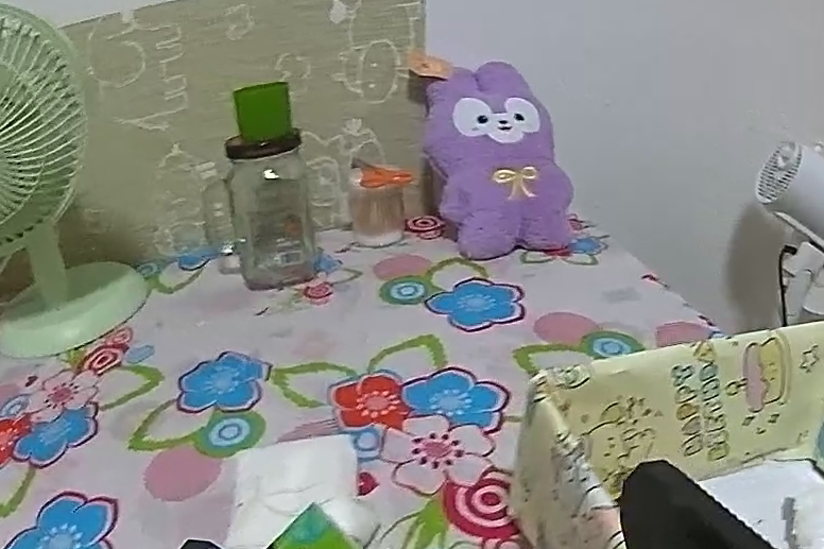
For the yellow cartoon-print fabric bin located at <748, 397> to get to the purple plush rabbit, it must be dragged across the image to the left.
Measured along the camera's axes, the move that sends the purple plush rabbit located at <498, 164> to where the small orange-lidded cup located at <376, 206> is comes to 0.123 m to the left, 0.034 m down and 0.029 m forward.
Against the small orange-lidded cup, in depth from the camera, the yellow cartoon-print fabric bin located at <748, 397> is closer.
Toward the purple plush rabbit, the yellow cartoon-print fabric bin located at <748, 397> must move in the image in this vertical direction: up.
